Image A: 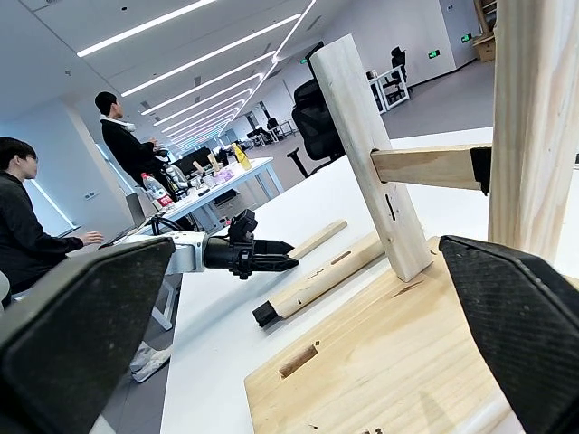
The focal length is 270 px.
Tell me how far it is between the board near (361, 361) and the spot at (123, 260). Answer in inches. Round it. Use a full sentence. In the real scene, the board near (361, 361) and the spot at (123, 260) are separated by 8 inches, point to point.
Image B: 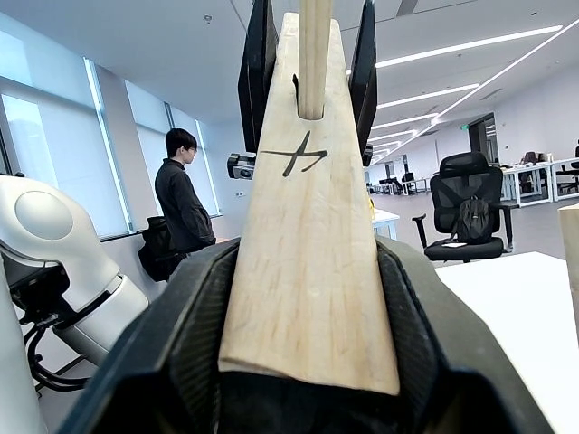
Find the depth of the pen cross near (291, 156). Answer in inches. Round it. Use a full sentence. The distance between the lens and the pen cross near (291, 156) is 4 inches.
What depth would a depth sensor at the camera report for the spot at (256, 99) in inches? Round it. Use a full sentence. The camera is separated from the spot at (256, 99) by 5 inches.
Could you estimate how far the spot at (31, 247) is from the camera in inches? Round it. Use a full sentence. The distance from the camera to the spot at (31, 247) is 9 inches.
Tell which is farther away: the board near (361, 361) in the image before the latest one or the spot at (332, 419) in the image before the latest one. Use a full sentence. Of the board near (361, 361) in the image before the latest one and the spot at (332, 419) in the image before the latest one, the one farther from the camera is the board near (361, 361) in the image before the latest one.
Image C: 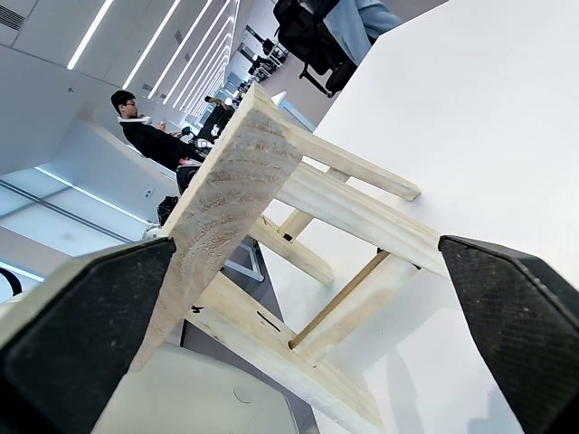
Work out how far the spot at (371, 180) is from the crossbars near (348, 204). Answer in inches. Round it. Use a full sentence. Between the spot at (371, 180) and the crossbars near (348, 204), the distance is 6 inches.
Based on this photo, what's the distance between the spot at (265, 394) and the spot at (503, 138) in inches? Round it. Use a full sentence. The real-world distance between the spot at (265, 394) and the spot at (503, 138) is approximately 14 inches.
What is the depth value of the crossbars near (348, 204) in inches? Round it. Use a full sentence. In this image, the depth of the crossbars near (348, 204) is roughly 6 inches.
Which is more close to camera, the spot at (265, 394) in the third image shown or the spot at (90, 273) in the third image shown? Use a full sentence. From the camera's viewpoint, the closer of the spot at (265, 394) in the third image shown and the spot at (90, 273) in the third image shown is the spot at (90, 273) in the third image shown.
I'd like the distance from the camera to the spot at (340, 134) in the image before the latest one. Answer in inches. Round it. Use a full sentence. Looking through the camera, the spot at (340, 134) in the image before the latest one is about 4 inches away.
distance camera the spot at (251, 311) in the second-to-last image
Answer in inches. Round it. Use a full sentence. The camera sees the spot at (251, 311) in the second-to-last image at a depth of 3 inches.
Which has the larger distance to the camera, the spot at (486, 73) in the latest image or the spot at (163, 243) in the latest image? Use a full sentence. For the spot at (486, 73) in the latest image versus the spot at (163, 243) in the latest image, the deeper object is the spot at (486, 73) in the latest image.
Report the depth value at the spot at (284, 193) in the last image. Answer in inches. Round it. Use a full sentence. The spot at (284, 193) in the last image lies at roughly 6 inches from the camera.
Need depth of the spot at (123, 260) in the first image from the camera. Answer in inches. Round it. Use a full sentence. The distance between the lens and the spot at (123, 260) in the first image is 3 inches.
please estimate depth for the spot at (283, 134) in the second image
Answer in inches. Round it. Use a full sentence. The spot at (283, 134) in the second image lies at roughly 4 inches from the camera.
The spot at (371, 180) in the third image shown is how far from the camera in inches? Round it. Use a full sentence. The depth at the spot at (371, 180) in the third image shown is 12 inches.
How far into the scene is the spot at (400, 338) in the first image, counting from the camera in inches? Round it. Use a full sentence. The range from the camera to the spot at (400, 338) in the first image is 9 inches.
